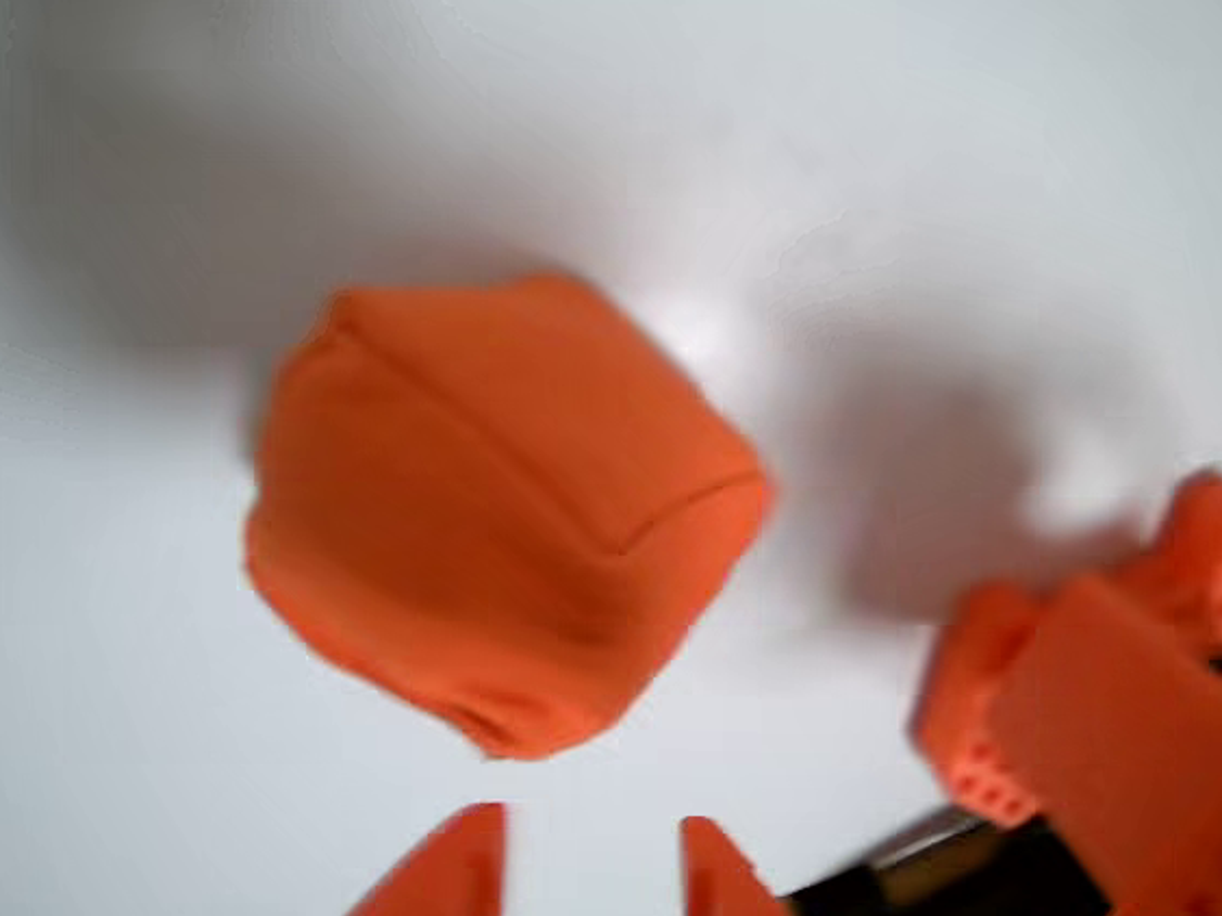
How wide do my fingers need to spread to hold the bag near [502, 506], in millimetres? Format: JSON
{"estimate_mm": 73}

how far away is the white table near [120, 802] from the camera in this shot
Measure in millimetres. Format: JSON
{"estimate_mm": 186}

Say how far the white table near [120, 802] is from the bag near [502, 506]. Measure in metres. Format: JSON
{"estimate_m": 0.161}

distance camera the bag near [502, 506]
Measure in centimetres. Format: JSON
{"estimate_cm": 9.5}

